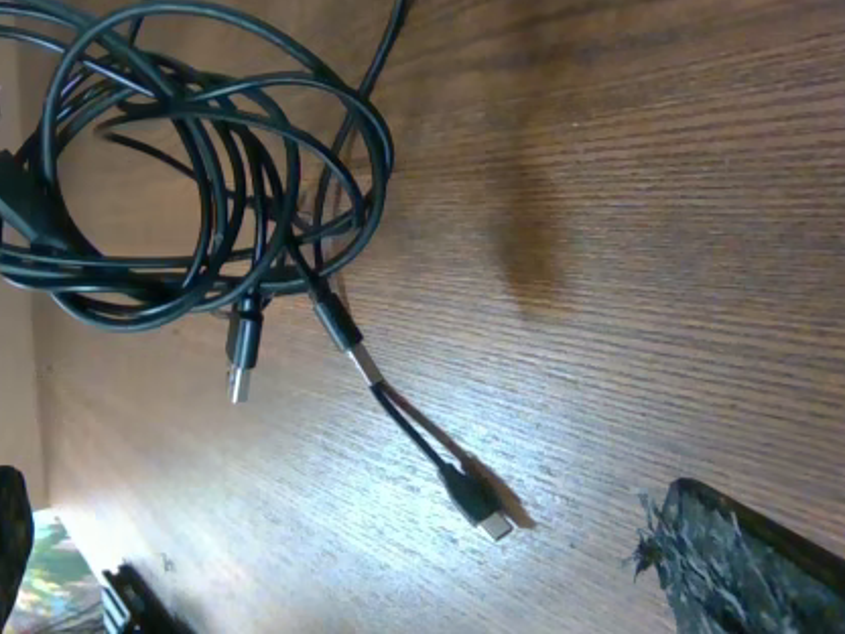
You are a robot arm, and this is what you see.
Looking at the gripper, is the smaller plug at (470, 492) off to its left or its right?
Right
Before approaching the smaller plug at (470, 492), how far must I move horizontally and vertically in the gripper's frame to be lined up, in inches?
Right: 1.5 in, down: 3.3 in
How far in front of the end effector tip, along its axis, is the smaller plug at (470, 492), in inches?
3.6 in
